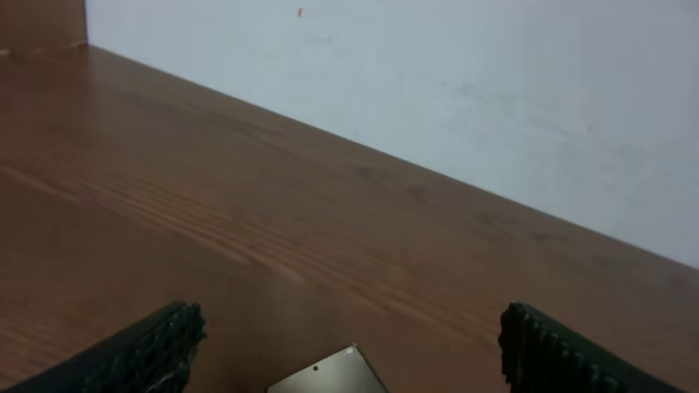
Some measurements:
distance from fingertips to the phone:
0.18 metres
